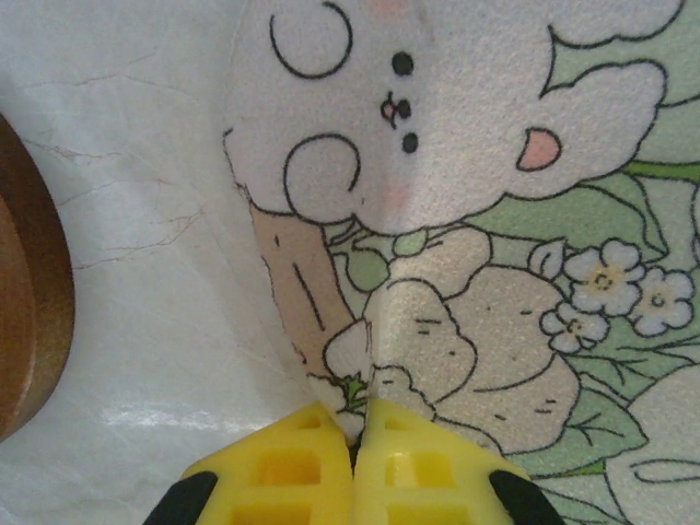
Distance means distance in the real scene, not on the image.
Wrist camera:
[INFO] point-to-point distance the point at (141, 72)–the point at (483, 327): 8 centimetres
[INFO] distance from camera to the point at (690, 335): 8 centimetres
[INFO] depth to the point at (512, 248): 8 centimetres
